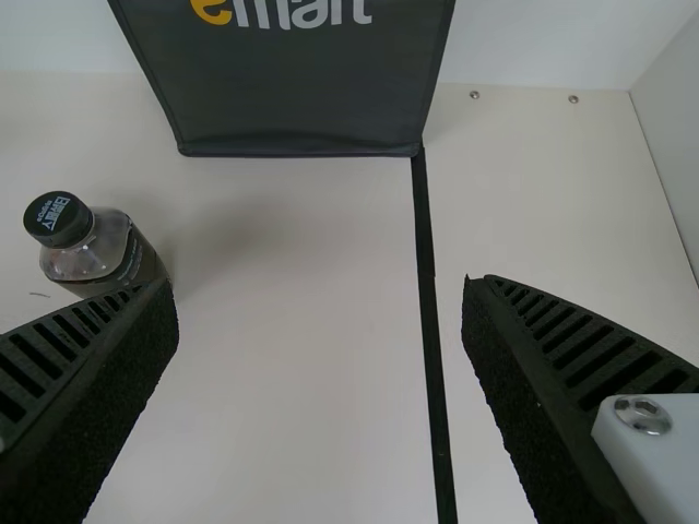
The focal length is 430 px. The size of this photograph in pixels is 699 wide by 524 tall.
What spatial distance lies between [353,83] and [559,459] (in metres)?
0.417

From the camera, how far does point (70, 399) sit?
7.1 centimetres

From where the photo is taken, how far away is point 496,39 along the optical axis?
53.2 centimetres

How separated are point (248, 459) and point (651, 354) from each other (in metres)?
0.378

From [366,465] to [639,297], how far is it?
1.146 feet

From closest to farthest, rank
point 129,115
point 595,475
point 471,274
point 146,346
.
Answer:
point 595,475 → point 146,346 → point 471,274 → point 129,115

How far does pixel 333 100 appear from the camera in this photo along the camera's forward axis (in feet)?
1.468

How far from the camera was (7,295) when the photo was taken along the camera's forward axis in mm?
443

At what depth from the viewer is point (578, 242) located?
19.54 inches

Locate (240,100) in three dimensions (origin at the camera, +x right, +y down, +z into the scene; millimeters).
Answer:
(-114, -168, 445)

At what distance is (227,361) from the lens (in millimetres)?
422

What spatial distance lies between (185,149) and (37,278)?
8.43 inches

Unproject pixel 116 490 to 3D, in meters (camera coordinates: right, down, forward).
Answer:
(-0.205, 0.200, 0.371)

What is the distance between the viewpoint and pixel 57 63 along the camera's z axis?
56.6 cm

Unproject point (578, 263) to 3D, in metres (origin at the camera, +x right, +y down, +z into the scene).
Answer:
(0.259, 0.002, 0.485)

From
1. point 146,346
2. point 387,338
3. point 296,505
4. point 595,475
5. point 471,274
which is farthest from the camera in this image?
point 471,274

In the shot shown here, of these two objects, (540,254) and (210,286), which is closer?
(210,286)

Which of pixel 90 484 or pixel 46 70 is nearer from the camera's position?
pixel 90 484

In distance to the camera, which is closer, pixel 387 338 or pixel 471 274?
pixel 387 338

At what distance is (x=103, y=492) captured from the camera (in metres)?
0.370

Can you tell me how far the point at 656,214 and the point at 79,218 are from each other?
60.8 cm

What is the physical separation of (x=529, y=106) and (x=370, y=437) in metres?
0.476

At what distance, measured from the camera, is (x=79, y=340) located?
86 mm
